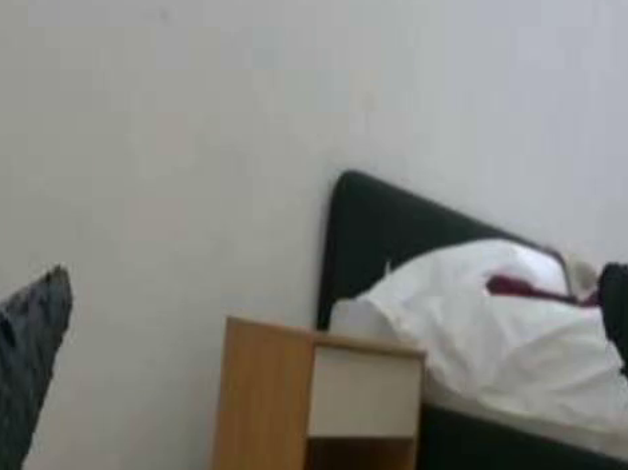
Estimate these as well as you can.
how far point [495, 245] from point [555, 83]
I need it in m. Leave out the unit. 1.13
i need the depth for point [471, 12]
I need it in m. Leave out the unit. 2.46
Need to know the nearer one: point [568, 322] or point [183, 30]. point [568, 322]
